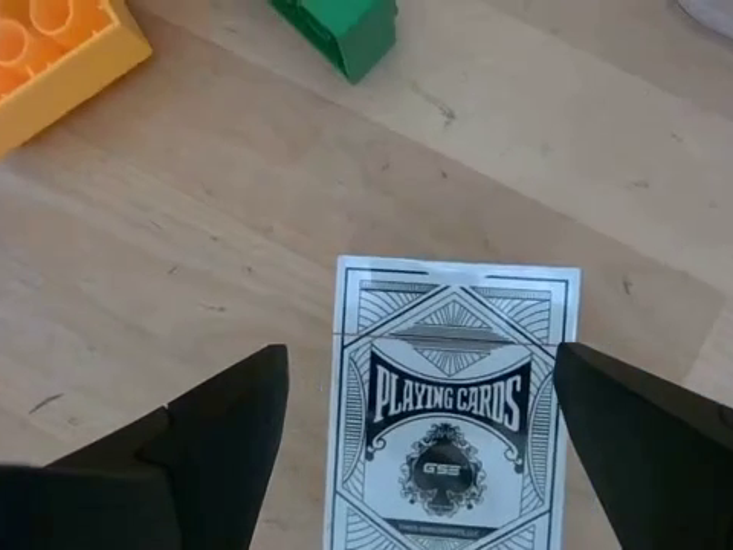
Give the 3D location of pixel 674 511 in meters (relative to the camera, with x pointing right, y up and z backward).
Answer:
(0.044, -0.034, -0.069)

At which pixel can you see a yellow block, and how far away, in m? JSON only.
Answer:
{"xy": [22, 63], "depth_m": 0.140}

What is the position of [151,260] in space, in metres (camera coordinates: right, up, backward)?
(-0.069, 0.005, -0.160)

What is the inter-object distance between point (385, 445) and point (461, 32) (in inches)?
5.11

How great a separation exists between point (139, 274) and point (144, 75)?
64mm

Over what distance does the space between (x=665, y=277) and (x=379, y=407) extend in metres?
0.095

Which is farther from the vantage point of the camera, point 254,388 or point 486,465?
point 486,465

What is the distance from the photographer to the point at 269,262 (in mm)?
156

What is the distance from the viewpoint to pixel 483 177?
150mm

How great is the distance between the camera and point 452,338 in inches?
5.93

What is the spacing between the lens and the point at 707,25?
144 millimetres

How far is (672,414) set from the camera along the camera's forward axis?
0.225 ft

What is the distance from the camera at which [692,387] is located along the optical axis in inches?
5.70

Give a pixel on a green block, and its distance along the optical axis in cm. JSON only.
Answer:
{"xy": [338, 32], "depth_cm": 12.4}

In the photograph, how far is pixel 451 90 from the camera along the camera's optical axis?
5.94 inches

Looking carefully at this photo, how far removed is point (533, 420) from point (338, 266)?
76 millimetres

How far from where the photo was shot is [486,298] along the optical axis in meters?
0.150
